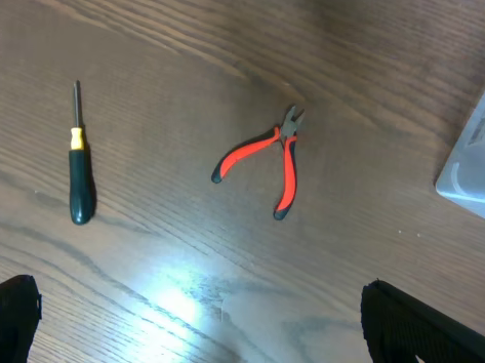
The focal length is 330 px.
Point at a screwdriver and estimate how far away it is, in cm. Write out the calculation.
Position in the image: (81, 200)
Edges: (79, 82), (82, 223)
Span in the image = sqrt((82 - 79)**2 + (223 - 82)**2) = 141 px
True span ~ 15.1 cm
Depth = focal length * true span / span in the image = 330 * 15.1 / 141 = 35.3 cm
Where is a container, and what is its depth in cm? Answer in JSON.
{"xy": [482, 179], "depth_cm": 24.7}
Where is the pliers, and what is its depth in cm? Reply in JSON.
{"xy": [282, 133], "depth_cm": 32.9}
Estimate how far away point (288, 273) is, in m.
0.329
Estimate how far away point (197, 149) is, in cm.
34.2
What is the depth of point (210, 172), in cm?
34.0
